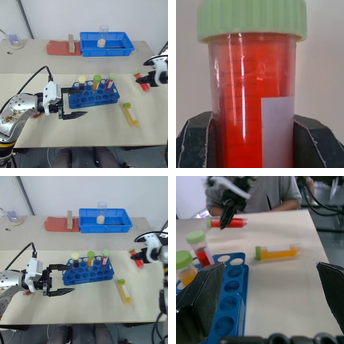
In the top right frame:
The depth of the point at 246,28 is 78 millimeters.
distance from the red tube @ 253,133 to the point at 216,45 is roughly 28 millimeters
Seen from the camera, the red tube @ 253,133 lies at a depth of 79 millimeters.
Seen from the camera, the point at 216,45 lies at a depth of 83 millimeters.
